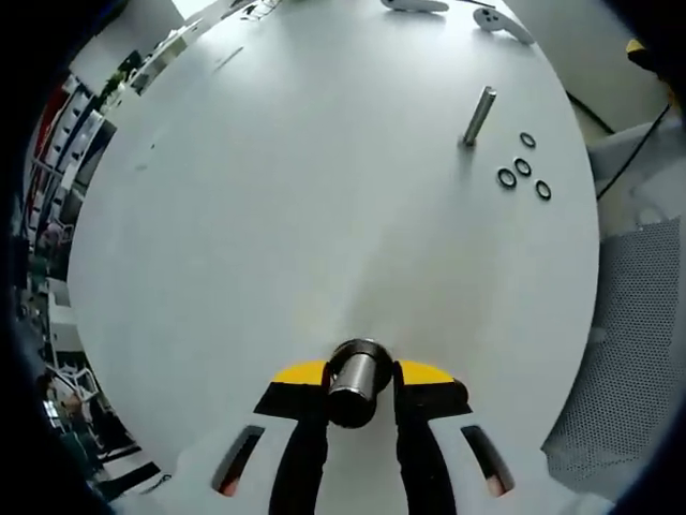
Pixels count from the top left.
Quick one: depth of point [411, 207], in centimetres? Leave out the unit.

15.2

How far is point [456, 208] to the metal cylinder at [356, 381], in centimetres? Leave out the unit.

13.0

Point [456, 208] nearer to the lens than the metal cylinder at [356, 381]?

nope

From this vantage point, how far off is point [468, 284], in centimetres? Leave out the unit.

13.9

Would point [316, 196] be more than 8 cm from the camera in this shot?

yep

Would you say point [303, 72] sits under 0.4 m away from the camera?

yep

